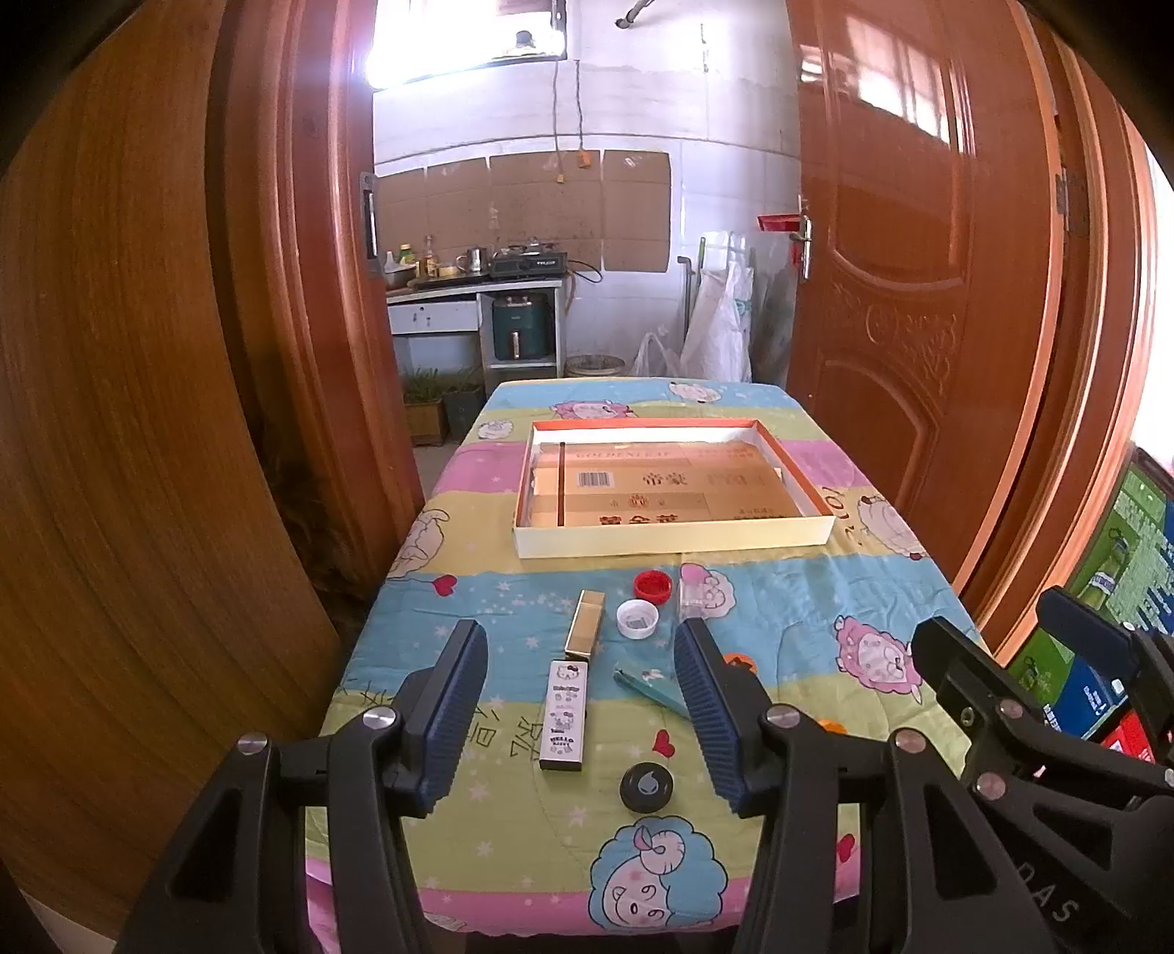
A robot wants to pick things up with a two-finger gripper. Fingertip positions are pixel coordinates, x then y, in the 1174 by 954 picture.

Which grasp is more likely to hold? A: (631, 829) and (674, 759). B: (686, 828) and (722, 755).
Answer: A

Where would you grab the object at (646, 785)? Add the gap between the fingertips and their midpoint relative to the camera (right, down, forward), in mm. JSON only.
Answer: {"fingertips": [[605, 834], [676, 743]], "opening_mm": 72, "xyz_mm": [34, 155, 219]}

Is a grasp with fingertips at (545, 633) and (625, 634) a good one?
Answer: Yes

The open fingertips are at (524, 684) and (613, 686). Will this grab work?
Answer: Yes

